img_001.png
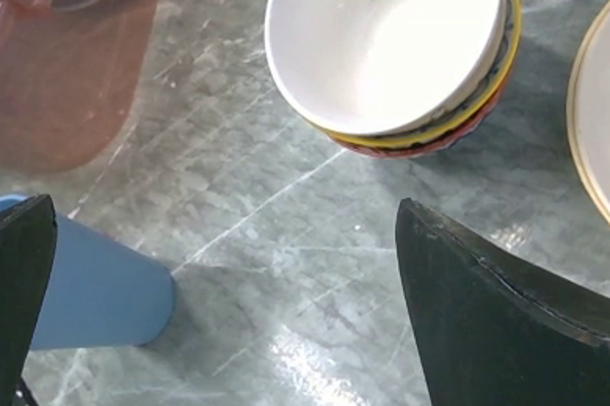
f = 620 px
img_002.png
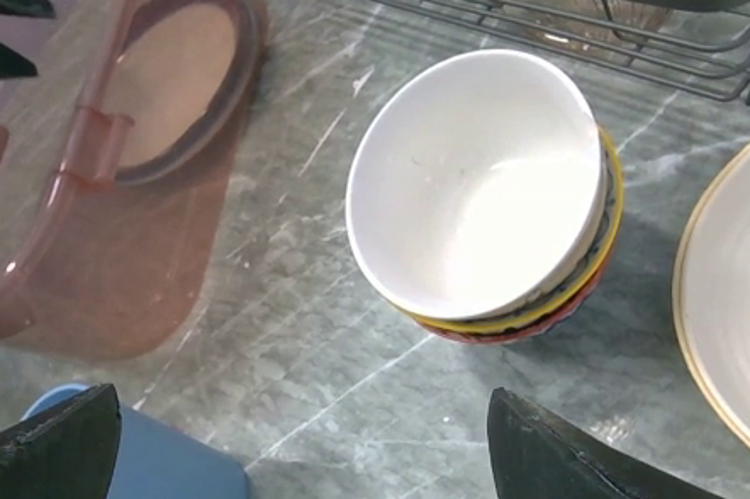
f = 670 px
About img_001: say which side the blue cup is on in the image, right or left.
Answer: left
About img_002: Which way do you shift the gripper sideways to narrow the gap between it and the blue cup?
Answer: left
